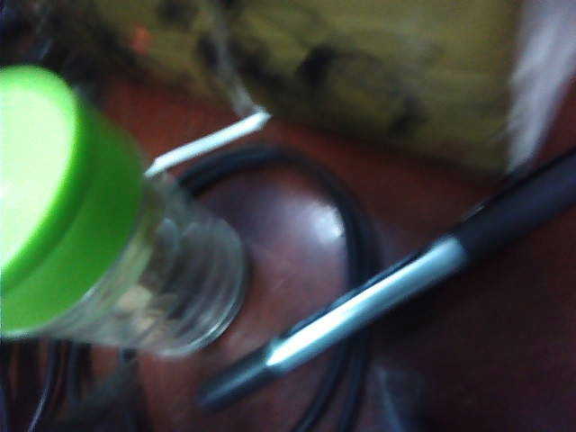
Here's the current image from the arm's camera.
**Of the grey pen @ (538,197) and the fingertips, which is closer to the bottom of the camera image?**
the fingertips

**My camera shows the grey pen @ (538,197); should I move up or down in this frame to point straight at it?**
up

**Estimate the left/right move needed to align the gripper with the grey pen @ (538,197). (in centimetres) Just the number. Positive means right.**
7.0

